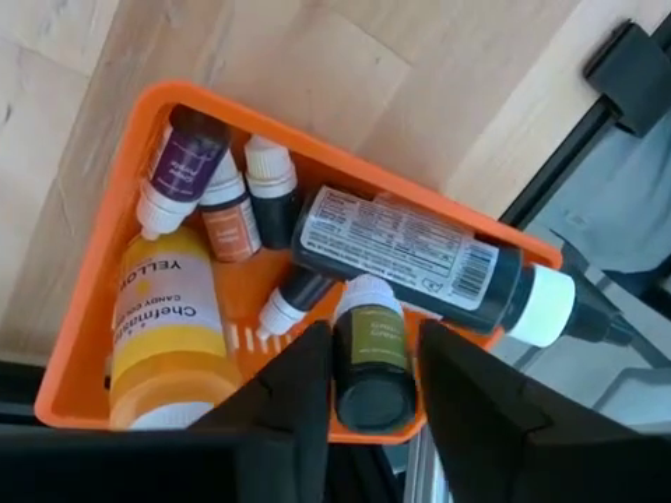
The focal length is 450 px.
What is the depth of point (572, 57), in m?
0.182
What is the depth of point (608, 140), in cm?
21.3
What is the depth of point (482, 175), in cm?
20.5
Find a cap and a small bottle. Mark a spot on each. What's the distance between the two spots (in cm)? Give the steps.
Cap: at (538, 329), depth: about 15.0 cm
Small bottle: at (373, 372), depth: about 8.2 cm
Gap in the image plane: about 6.2 cm
Depth gap = 15.0 - 8.2 = 6.8 cm
Distance = sqrt(gap in the image plane^2 + depth gap^2) = sqrt(6.2^2 + 6.8^2) = 9.2 cm
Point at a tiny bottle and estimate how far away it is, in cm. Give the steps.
Position in the image: (224, 204)
Edge pixels: (203, 216), (250, 201)
Size in pixels = sqrt((250 - 203)^2 + (216 - 201)^2) = 49 px
Actual size: about 1.5 cm
Distance from the camera = focal length * actual size / size in pixels = 450 * 1.5 / 49 = 13.8 cm
